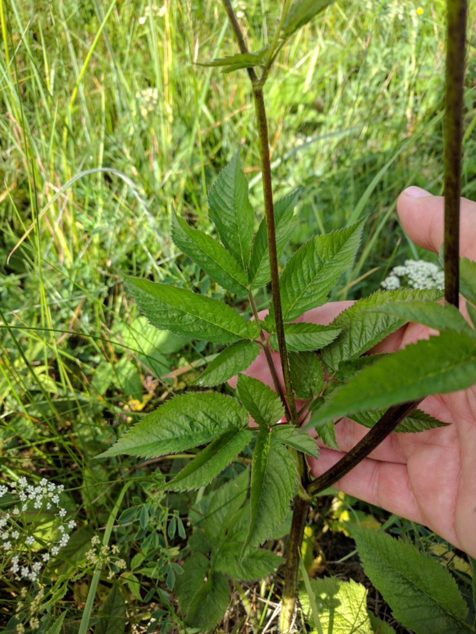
What is the Euclidean distance between the green leaflet @ column 181, row 425 and the white flower cluster @ column 415, row 275?
Answer:
approximately 20.7 centimetres
Give the true size of the green leaflet @ column 181, row 425 along its longest axis.
Answer:
approximately 5.7 centimetres
Which has the lower depth value, the green leaflet @ column 181, row 425 or the white flower cluster @ column 415, row 275?
Answer:
the green leaflet
